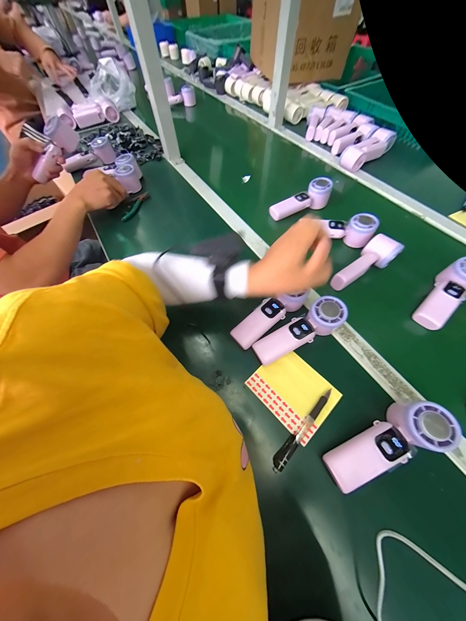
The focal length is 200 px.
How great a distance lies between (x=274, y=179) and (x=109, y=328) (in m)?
1.152

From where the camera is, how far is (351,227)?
1.487ft

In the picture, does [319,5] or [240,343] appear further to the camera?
[319,5]

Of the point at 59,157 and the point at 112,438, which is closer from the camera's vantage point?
the point at 112,438

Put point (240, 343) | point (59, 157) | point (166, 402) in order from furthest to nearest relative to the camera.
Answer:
1. point (59, 157)
2. point (240, 343)
3. point (166, 402)

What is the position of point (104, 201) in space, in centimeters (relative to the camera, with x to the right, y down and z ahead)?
(-32.3, -27.3, 49.6)

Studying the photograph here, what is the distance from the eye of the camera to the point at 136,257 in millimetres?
305

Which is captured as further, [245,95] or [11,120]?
[11,120]

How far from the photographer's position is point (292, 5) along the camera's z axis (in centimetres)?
54.3

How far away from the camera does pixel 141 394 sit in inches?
7.33

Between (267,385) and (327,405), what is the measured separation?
0.308 ft

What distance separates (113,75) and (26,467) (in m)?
1.449

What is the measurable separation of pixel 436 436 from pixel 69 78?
2.092 metres

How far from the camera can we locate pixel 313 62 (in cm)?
81.2

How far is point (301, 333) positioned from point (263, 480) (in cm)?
37.4

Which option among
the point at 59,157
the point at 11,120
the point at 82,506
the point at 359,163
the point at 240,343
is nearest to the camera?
the point at 82,506

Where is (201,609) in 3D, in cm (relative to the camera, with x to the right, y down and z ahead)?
(-2.1, 20.6, 13.6)

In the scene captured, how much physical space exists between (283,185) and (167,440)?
1.257m

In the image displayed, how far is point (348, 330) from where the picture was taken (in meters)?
0.368

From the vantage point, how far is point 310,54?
79.0 cm

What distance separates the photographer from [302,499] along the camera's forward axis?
15.90 inches

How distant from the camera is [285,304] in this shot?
1.199 feet

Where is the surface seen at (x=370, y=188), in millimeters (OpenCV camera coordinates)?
(421, -373, 604)
